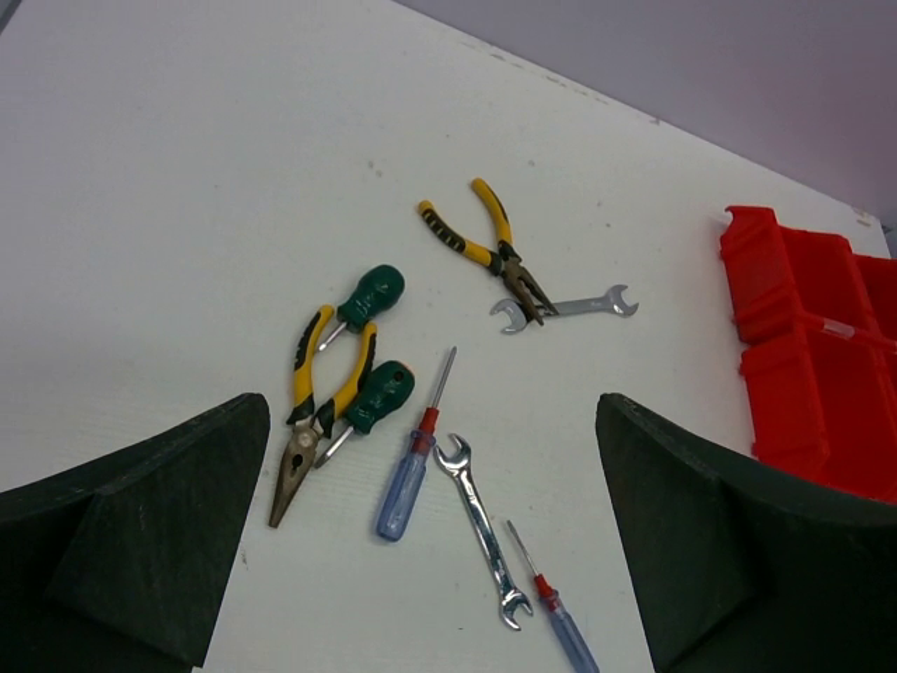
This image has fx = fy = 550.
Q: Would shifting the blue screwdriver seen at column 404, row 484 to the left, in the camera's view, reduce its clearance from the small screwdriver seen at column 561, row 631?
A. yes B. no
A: B
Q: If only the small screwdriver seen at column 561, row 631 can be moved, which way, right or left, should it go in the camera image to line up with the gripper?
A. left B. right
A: A
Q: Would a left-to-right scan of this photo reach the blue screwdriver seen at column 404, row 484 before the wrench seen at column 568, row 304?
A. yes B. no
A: A
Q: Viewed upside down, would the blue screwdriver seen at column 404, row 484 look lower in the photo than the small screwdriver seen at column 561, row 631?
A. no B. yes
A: B
